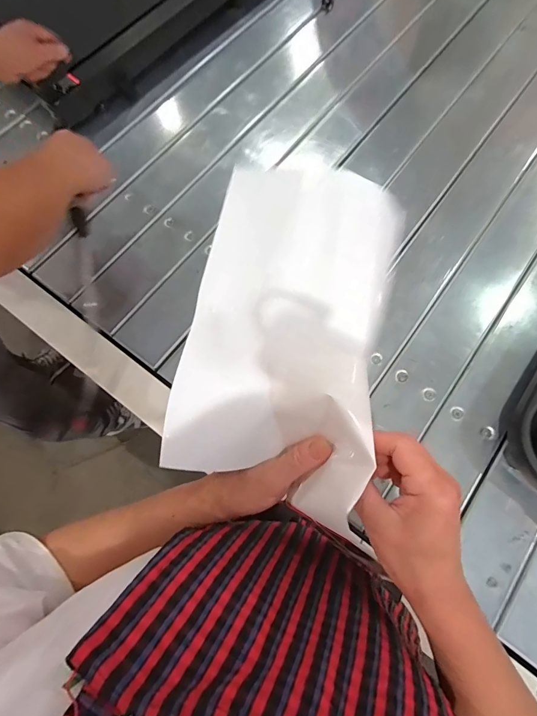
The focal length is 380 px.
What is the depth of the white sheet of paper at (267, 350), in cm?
29.3
